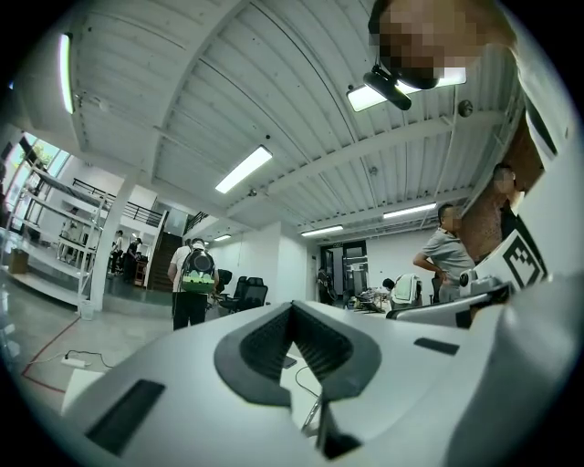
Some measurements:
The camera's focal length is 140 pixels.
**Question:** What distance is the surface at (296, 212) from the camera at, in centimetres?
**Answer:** 367.5 centimetres

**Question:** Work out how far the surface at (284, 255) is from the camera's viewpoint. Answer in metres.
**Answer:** 3.818 metres

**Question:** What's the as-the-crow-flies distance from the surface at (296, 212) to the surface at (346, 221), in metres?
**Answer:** 1.391 metres

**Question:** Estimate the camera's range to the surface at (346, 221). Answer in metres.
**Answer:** 3.600 metres

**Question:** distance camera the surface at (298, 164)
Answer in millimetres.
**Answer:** 2143 millimetres

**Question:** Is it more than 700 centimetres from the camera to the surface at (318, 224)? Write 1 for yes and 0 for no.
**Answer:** 0

